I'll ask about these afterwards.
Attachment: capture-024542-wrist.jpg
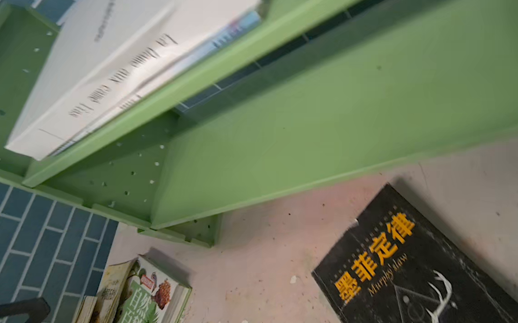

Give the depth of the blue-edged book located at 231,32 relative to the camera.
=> Roughly 18.6 cm.
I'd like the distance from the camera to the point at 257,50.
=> Roughly 17.9 cm.
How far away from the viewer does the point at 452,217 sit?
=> Roughly 30.8 cm.
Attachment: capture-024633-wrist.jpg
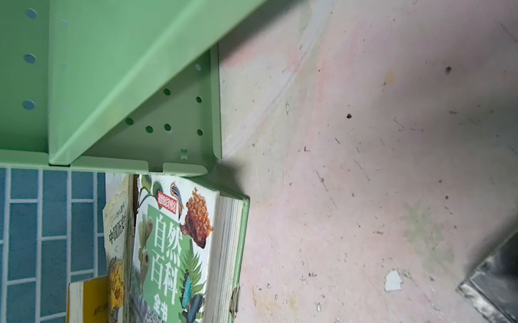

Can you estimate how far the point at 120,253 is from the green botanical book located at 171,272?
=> Roughly 27.9 cm.
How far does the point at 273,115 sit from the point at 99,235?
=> Roughly 54.6 cm.
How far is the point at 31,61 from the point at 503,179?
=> Roughly 29.3 cm.
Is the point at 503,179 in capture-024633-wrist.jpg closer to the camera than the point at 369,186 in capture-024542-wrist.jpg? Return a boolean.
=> True
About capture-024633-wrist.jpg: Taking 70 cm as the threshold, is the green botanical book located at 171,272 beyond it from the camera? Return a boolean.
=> False
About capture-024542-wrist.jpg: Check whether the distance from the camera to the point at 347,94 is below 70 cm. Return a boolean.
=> True
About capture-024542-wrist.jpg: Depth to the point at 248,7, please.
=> Roughly 17.3 cm.
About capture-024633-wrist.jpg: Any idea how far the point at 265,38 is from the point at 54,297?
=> Roughly 58.5 cm.
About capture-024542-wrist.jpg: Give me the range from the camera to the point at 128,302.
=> Roughly 61.1 cm.
